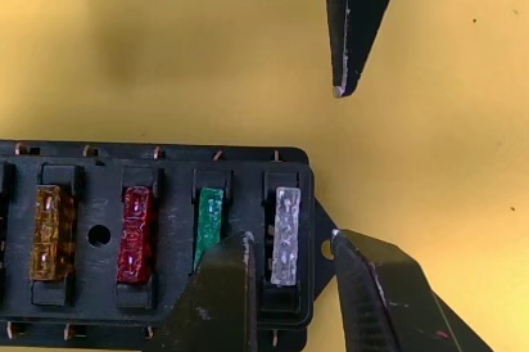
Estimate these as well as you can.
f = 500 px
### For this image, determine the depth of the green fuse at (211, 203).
Measured from the camera, the green fuse at (211, 203) is 113 mm away.

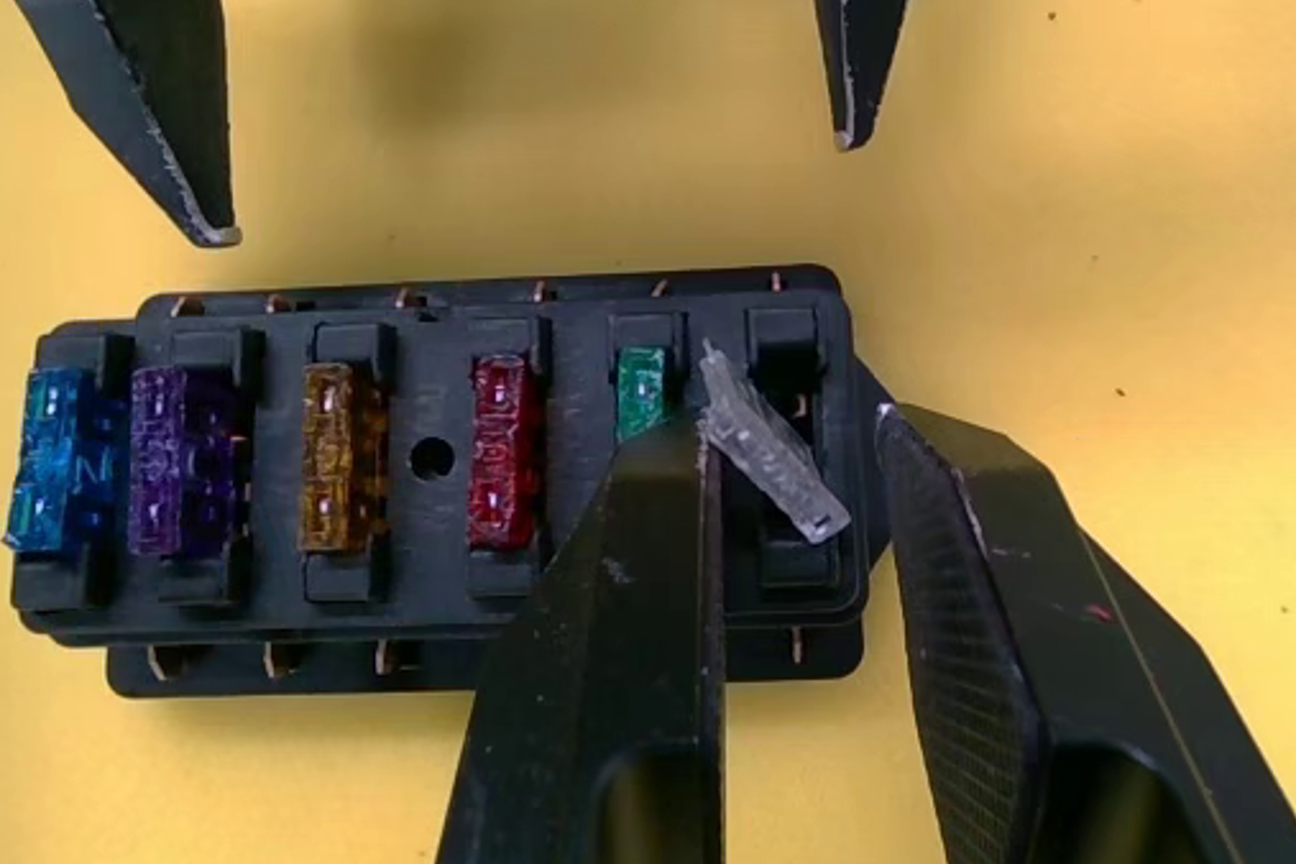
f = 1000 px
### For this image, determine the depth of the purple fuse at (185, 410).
Measured from the camera, the purple fuse at (185, 410) is 110 mm away.

